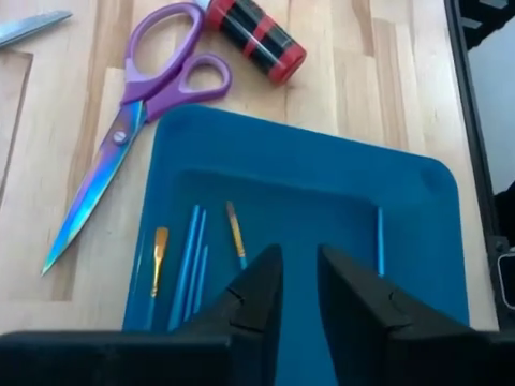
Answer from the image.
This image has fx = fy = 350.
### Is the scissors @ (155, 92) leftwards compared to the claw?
yep

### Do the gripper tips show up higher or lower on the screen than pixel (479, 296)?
In the photo, the gripper tips appear higher than pixel (479, 296).

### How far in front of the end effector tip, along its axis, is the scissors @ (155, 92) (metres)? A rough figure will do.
Looks like 0.15m.

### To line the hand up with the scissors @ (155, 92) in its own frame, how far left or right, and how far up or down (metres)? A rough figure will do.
You'd move 0.09m to the left and 0.04m up.

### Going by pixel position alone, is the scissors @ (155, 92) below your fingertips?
Nope.

